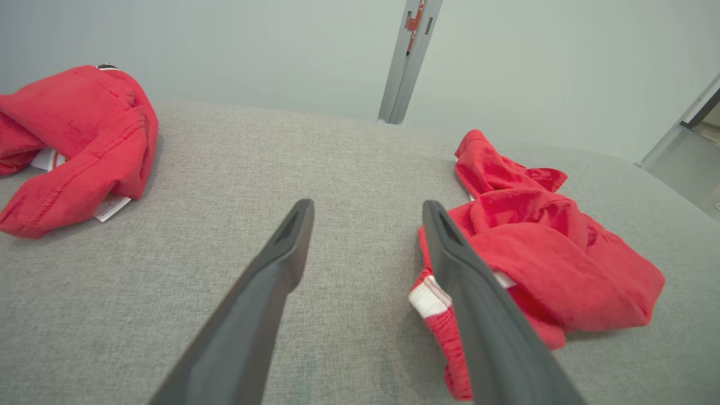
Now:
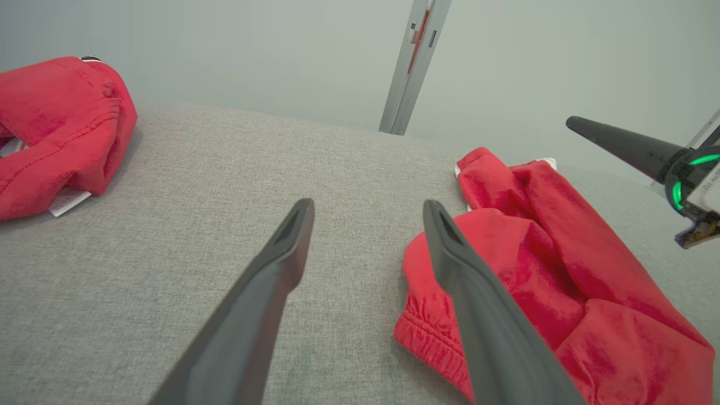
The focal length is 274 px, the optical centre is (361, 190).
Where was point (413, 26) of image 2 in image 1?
[409, 13]
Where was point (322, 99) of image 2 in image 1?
[321, 89]
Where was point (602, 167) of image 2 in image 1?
[594, 146]
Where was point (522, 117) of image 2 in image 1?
[517, 100]
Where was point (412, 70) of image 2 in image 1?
[409, 57]
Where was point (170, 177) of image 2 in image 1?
[198, 179]
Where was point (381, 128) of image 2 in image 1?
[380, 116]
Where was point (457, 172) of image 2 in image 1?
[456, 159]
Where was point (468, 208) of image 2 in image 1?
[471, 195]
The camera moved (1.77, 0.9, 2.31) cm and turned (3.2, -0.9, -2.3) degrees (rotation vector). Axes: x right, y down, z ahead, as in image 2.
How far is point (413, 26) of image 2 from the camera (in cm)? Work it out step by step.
Same point in image 1: (409, 13)
Lens distortion: small
Corrected for the turn = (409, 13) rotated by (-3.2, 0.9, 2.3) degrees = (418, 36)
Parallax in y = 36 - 26 = 10 px
Pixels from centre = 36 - 190 = -154 px
Depth = (focal length * move down - pixels from centre * move ahead) / parallax = (274 * 0.9 - (-154) * 2.31) / 10 = (246.6 - (-355.74)) / 10 = 602.34 / 10 = 60.2 cm
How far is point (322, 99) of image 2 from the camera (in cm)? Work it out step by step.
Same point in image 1: (321, 89)
Lens distortion: small
Corrected for the turn = (321, 89) rotated by (-3.2, 0.9, 2.3) degrees = (330, 105)
Parallax in x = 330 - 322 = 8 px, too small to triangulate
Depth ≈ 67.8 cm
